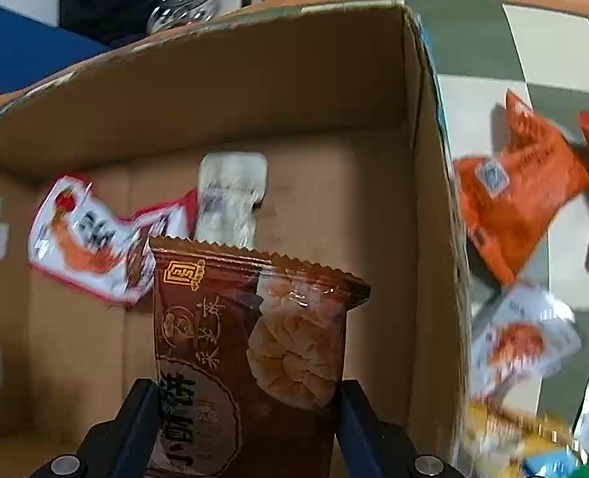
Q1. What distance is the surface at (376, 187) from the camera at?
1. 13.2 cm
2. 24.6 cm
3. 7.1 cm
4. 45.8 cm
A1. 2.

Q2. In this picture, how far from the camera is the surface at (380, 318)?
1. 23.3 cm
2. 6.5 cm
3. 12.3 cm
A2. 1.

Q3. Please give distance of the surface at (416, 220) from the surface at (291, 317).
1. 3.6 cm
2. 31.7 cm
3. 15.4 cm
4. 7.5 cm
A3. 3.

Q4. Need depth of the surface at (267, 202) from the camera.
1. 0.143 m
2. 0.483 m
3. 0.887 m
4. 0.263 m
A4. 4.

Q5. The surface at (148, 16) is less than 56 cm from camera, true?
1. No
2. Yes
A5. 1.

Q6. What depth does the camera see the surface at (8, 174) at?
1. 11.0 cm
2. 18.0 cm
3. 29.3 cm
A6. 3.

